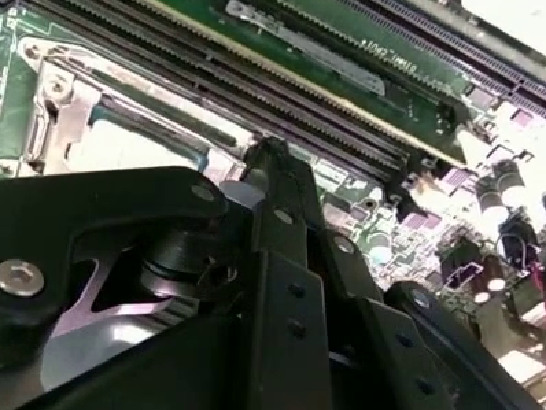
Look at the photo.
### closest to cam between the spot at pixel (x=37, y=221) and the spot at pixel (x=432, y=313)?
the spot at pixel (x=37, y=221)

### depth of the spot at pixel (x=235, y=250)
114 mm

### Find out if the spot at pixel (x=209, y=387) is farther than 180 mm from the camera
no

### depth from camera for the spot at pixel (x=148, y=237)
105 mm

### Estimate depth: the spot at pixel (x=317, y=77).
140 mm

